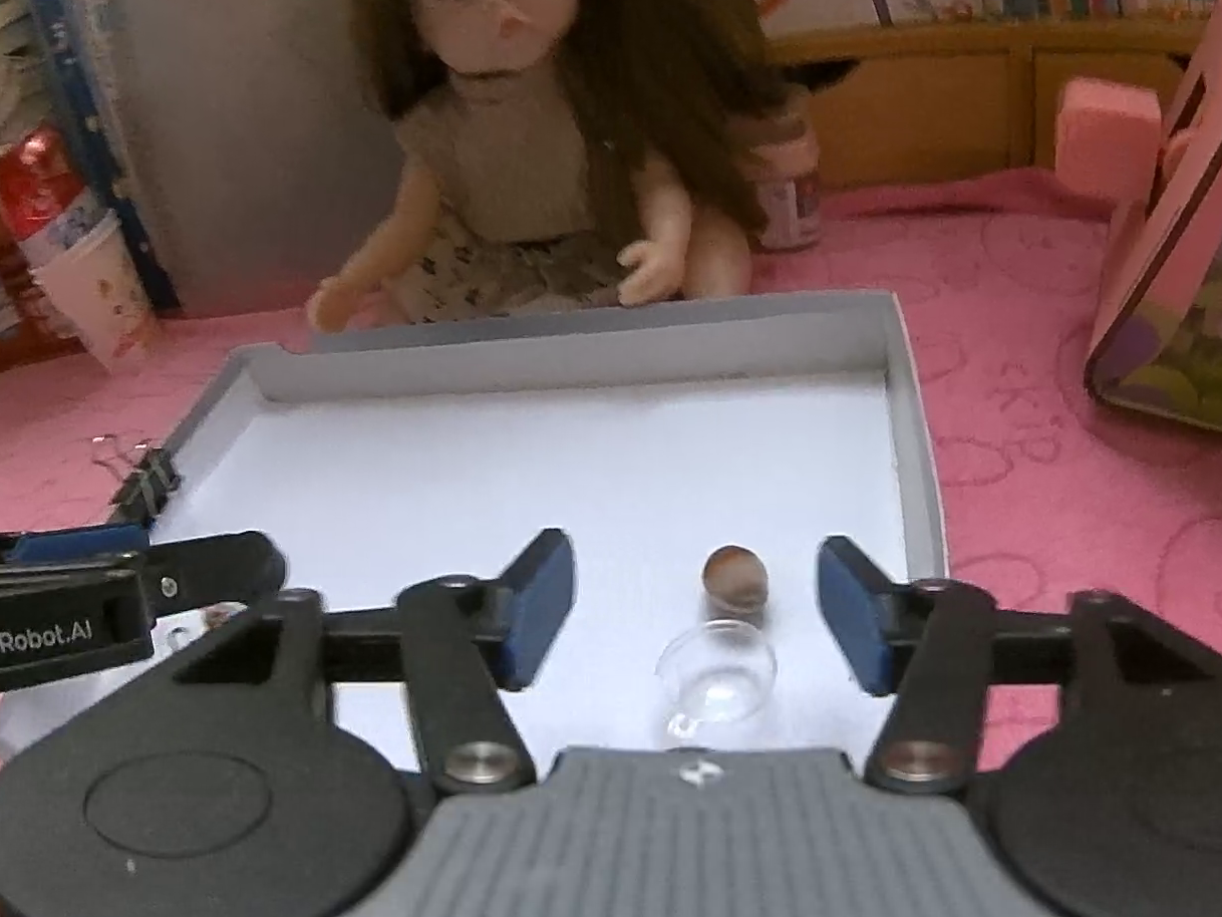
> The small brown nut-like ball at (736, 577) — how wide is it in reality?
0.018 m.
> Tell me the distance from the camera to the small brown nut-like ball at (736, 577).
0.200 m.
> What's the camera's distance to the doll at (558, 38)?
0.283 m.
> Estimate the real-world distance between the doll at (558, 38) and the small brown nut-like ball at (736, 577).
0.221 m.
